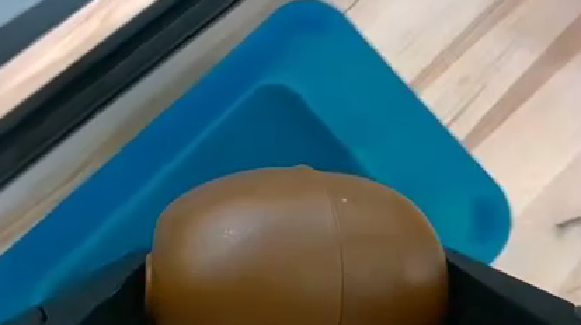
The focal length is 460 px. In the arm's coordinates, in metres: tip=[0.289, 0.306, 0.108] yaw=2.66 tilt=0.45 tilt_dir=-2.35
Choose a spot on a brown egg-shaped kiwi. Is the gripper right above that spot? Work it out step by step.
Brown egg-shaped kiwi: pixel (296, 280)
Where the gripper would land: (301, 272)
Error right in the image ≈ -0.006 m
Error up in the image ≈ 0.001 m
Image right, in the arm's axes = (cos(yaw), sin(yaw)) = (cos(2.66), sin(2.66)) = (-0.886, 0.463)
Image up, in the arm's axes = (-sin(yaw), cos(yaw)) = (-0.463, -0.886)
Move = error right * image right + error up * image up = -0.006 * (-0.886, 0.463) + 0.001 * (-0.463, -0.886) = (0.005, -0.004) m
New position = tip + move = (0.289, 0.306) + (0.005, -0.004) = (0.294, 0.302) m
Distance to move = sqrt(0.005^2 + (-0.004)^2) = 0.006 m
Lined up (within 0.02 m)? 0.006 < 0.02, so yes
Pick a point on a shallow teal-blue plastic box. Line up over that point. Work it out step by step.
Shallow teal-blue plastic box: pixel (371, 119)
Where the gripper would land: (301, 272)
Error right in the image ≈ 0.053 m
Error up in the image ≈ 0.059 m
Image right, in the arm's axes = (cos(yaw), sin(yaw)) = (cos(2.66), sin(2.66)) = (-0.886, 0.463)
Image up, in the arm's axes = (-sin(yaw), cos(yaw)) = (-0.463, -0.886)
Move = error right * image right + error up * image up = 0.053 * (-0.886, 0.463) + 0.059 * (-0.463, -0.886) = (-0.074, -0.028) m
New position = tip + move = (0.289, 0.306) + (-0.074, -0.028) = (0.215, 0.278) m
Distance to move = sqrt((-0.074)^2 + (-0.028)^2) = 0.079 m
Already lined up (within 0.02 m)? 0.079 >= 0.02, so no
